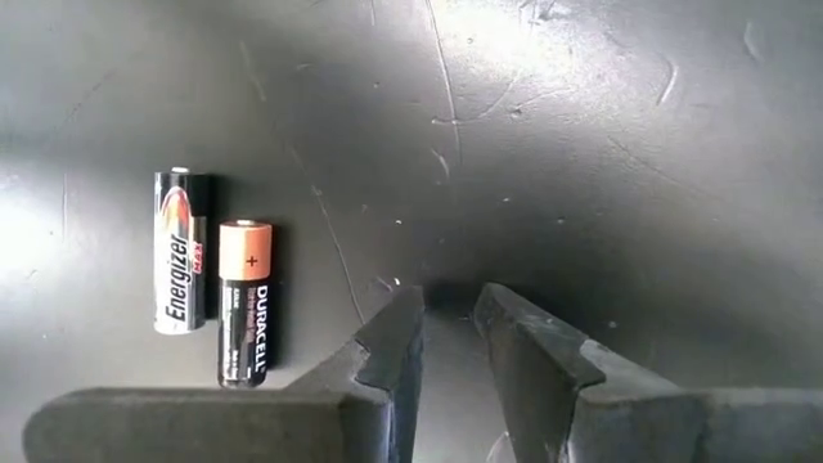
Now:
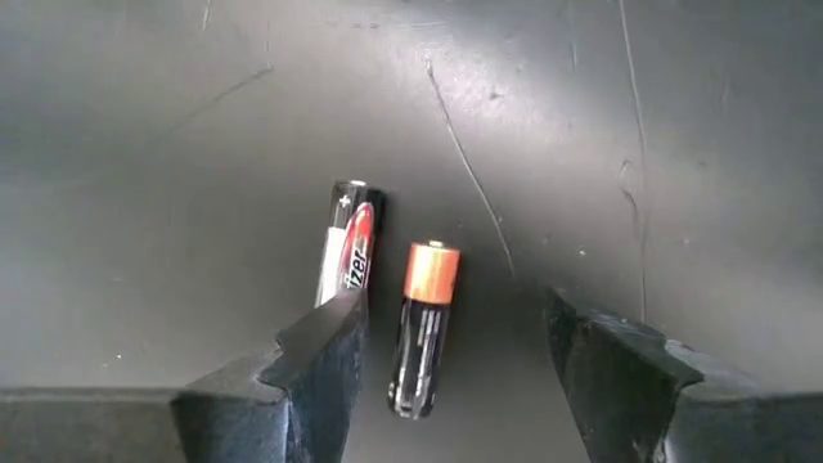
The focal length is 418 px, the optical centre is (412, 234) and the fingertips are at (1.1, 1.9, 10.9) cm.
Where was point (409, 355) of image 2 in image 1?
[228, 332]
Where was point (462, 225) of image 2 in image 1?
[283, 199]
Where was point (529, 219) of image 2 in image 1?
[346, 188]
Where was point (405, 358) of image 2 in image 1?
[226, 335]
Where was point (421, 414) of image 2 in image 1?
[250, 385]
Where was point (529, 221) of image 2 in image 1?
[346, 190]
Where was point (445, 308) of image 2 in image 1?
[263, 282]
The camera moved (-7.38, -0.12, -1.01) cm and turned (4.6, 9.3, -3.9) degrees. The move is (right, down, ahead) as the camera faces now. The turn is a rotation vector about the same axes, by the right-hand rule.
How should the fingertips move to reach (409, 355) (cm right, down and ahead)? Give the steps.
Same point in image 1: (228, 332)
Lens distortion: small
Without the rotation = (228, 332) rotated by (-4.6, -9.3, 3.9) degrees = (126, 363)
Parallax in x = 126 - 409 = -283 px
Pixels from centre = 126 - 412 = -286 px
Depth = (focal length · move right - pixels from centre · move ahead) / parallax = (418 · (-7.38) - (-286) · (-1.01)) / (-283) = (-3084.84 - 288.86) / (-283) = -3373.7 / (-283) = 11.9 cm
Right of the camera = (x - centre x) · depth / focal length = (409 - 412) · 11.9 / 418 = -0.1 cm
Down from the camera = (y - centre y) · depth / focal length = (355 - 234) · 11.9 / 418 = 3.4 cm
Offset = (right, down, depth) - fingertips = (-0.1, 3.4, 11.9) - (1.1, 1.9, 10.9) = (-1.2, 1.5, 1.0) cm
Between the fingers? no
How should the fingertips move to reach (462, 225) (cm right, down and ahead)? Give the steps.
Same point in image 1: (283, 199)
Lens distortion: small
Without the rotation = (283, 199) rotated by (-4.6, -9.3, 3.9) degrees = (207, 220)
Parallax in x = 207 - 462 = -255 px
Pixels from centre = 207 - 412 = -205 px
Depth = (focal length · move right - pixels from centre · move ahead) / parallax = (418 · (-7.38) - (-205) · (-1.01)) / (-255) = (-3084.84 - 207.05) / (-255) = -3291.89 / (-255) = 12.9 cm
Right of the camera = (x - centre x) · depth / focal length = (462 - 412) · 12.9 / 418 = 1.5 cm
Down from the camera = (y - centre y) · depth / focal length = (225 - 234) · 12.9 / 418 = -0.3 cm
Offset = (right, down, depth) - fingertips = (1.5, -0.3, 12.9) - (1.1, 1.9, 10.9) = (0.4, -2.2, 2.0) cm
Between the fingers? no
